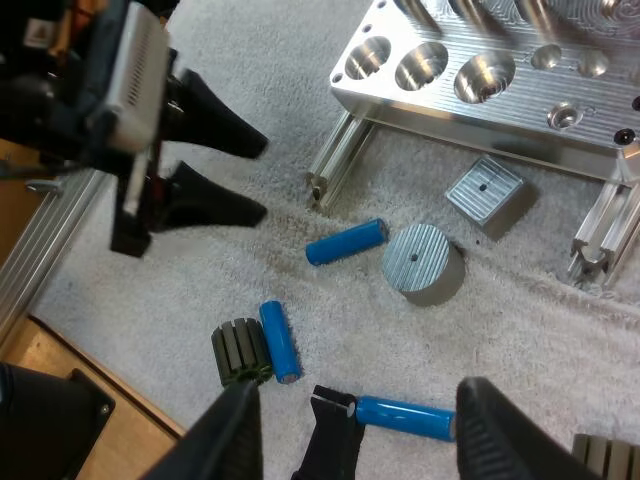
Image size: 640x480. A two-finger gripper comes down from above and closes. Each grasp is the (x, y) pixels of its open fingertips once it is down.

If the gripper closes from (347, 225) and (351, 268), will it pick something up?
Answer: Yes

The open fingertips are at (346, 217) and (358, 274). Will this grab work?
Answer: Yes

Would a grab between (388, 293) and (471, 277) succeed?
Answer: Yes

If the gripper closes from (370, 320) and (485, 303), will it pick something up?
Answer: No

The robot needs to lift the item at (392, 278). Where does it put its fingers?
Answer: [[392, 307], [464, 232]]

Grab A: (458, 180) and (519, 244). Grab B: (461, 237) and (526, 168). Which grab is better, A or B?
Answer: A

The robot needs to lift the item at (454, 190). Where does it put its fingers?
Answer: [[446, 184], [521, 253]]

